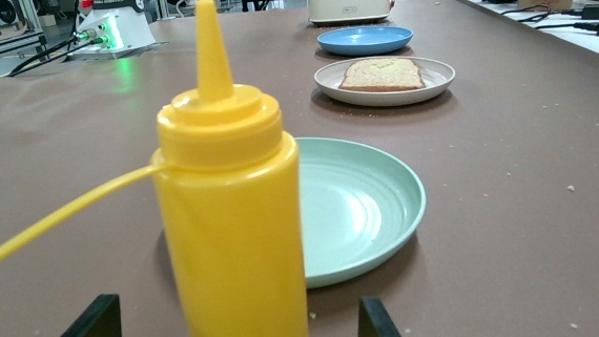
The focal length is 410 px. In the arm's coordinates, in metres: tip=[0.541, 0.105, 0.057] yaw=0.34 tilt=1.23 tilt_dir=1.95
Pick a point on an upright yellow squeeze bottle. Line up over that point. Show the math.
Upright yellow squeeze bottle: pixel (238, 262)
Where the gripper would land: (244, 306)
Gap right in the picture ≈ 0.005 m
Gap up in the picture ≈ -0.023 m, after correcting for the viewing angle (in raw pixels, the point is above the landing spot)
Picture right, in the arm's axes = (cos(yaw), sin(yaw)) = (cos(0.34), sin(0.34)) = (0.943, 0.333)
Picture up, in the arm's axes = (-sin(yaw), cos(yaw)) = (-0.333, 0.943)
Move = gap right × picture right + gap up × picture up = 0.005 × (0.943, 0.333) + (-0.023) × (-0.333, 0.943) = (0.012, -0.020) m
Goal = tip + move = (0.541, 0.105) + (0.012, -0.020) = (0.553, 0.085) m
Length of the move = √(0.012² + (-0.020)²) = 0.023 m
Lined up before the move (within 0.02 m)? 0.023 ≥ 0.02, so no
